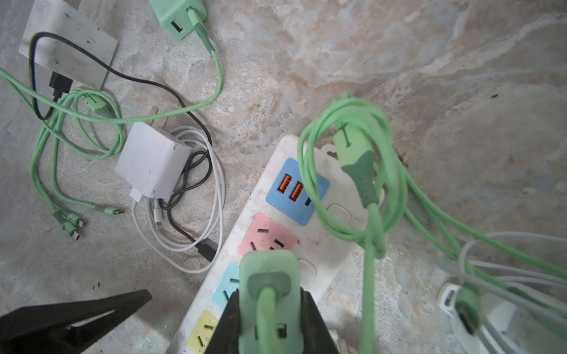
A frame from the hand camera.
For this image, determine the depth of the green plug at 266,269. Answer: Measured from the camera, the green plug at 266,269 is 0.082 meters away.
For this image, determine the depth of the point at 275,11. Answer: Measured from the camera, the point at 275,11 is 0.175 meters away.
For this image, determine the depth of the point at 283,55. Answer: Measured from the camera, the point at 283,55 is 0.173 meters away.
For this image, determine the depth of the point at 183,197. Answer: Measured from the camera, the point at 183,197 is 0.197 meters away.
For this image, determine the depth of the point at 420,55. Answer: Measured from the camera, the point at 420,55 is 0.147 meters away.
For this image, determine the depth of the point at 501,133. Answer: Measured from the camera, the point at 501,133 is 0.134 meters away.
